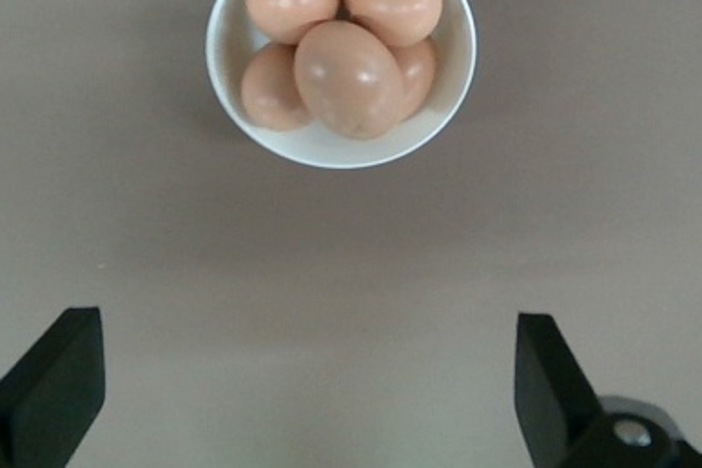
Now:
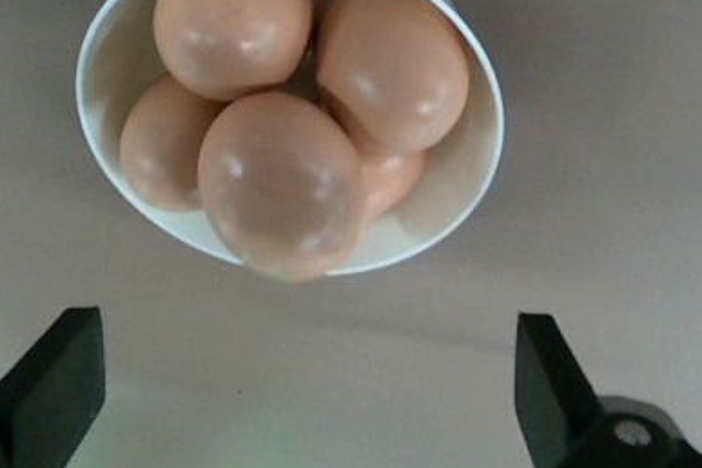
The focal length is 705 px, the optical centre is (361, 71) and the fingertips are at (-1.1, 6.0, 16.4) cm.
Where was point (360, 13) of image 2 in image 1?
out of view
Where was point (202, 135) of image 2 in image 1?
[292, 67]
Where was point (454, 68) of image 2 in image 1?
out of view
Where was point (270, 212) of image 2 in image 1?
[348, 93]
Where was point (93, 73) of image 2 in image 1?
[217, 52]
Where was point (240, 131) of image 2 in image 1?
[314, 47]
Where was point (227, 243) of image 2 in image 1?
[332, 127]
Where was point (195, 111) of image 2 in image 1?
[283, 57]
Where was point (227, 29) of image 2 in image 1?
out of view
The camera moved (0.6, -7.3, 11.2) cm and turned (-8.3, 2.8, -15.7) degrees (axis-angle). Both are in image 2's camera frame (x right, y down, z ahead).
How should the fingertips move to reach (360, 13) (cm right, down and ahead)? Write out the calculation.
Same point in image 1: out of view, so can't triangulate
Estimated depth ≈ 18.7 cm
Right of the camera = (x - centre x) × depth / focal length = (360 - 361) × 18.7 / 705 = 0.0 cm
Down from the camera = (y - centre y) × depth / focal length = (13 - 71) × 18.7 / 705 = -1.5 cm
From the fingertips = (right, down, depth) - fingertips = (0.0, -1.5, 18.7) - (-1.1, 6.0, 16.4) = (1.1, -7.5, 2.3) cm
Between the fingers? no
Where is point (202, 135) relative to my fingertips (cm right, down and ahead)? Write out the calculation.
Same point in image 1: (292, 67)
Lens distortion: small
Corrected for the turn = (292, 67) rotated by (8.3, -2.8, 15.7) degrees = (274, -59)
Parallax in y = -59 - 135 = -194 px
Pixels from centre = -59 - 71 = -130 px
Depth = (focal length × move down - pixels from centre × move ahead) / parallax = (705 × (-7.3) - (-130) × 11.2) / (-194) = (-5146.5 - (-1456)) / (-194) = -3690.5 / (-194) = 19.0 cm
Right of the camera = (x - centre x) × depth / focal length = (202 - 361) × 19.0 / 705 = -4.3 cm
Down from the camera = (y - centre y) × depth / focal length = (135 - 71) × 19.0 / 705 = 1.7 cm
From the fingertips = (right, down, depth) - fingertips = (-4.3, 1.7, 19.0) - (-1.1, 6.0, 16.4) = (-3.2, -4.3, 2.6) cm
Between the fingers? no
